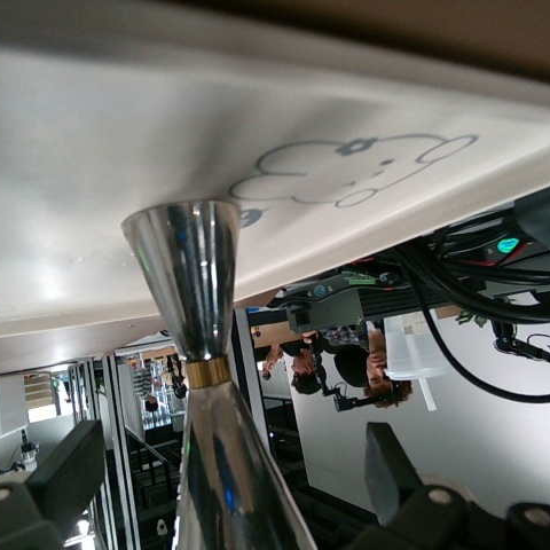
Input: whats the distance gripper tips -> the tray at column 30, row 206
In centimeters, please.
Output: 10.7 cm
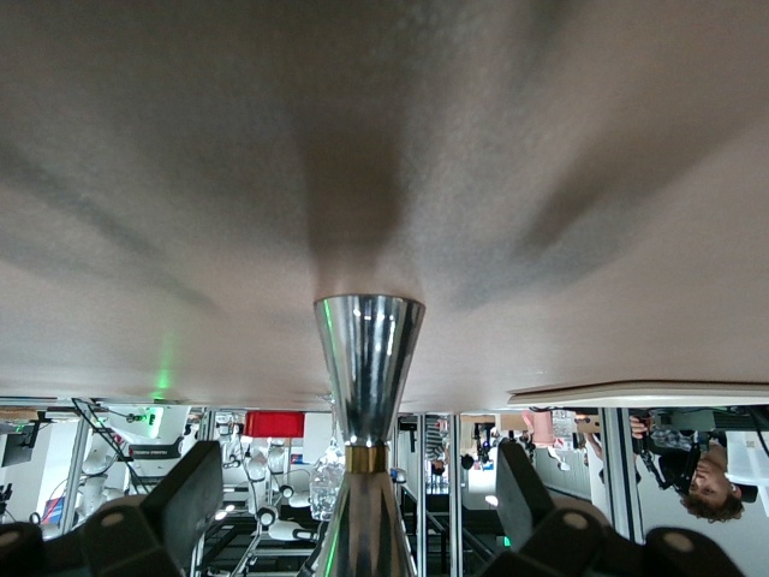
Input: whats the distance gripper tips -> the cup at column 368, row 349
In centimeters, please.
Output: 4.5 cm
